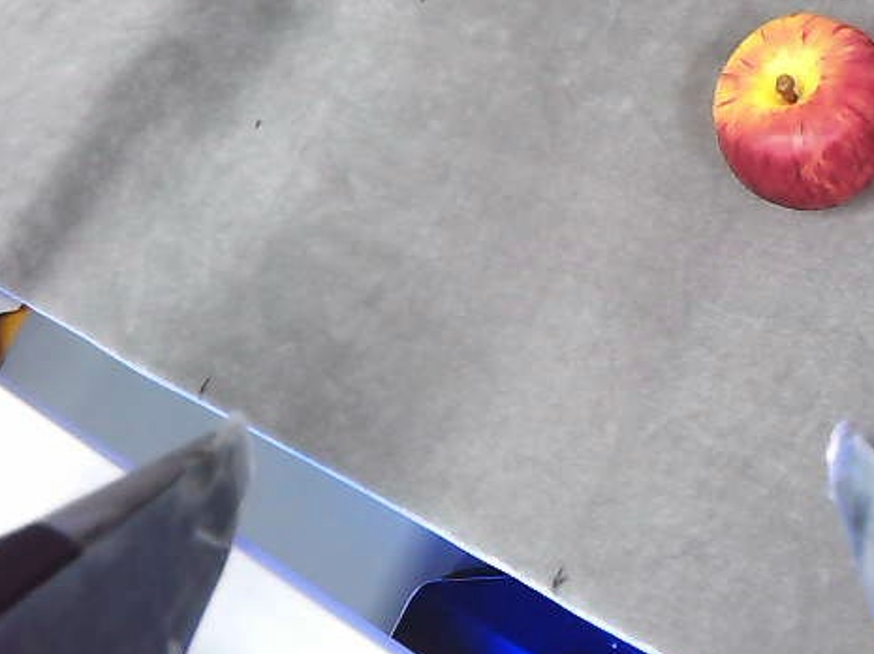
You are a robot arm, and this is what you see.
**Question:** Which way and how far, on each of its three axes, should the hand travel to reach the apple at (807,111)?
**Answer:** 0.096 meters right, 0.018 meters up and 0.198 meters forward

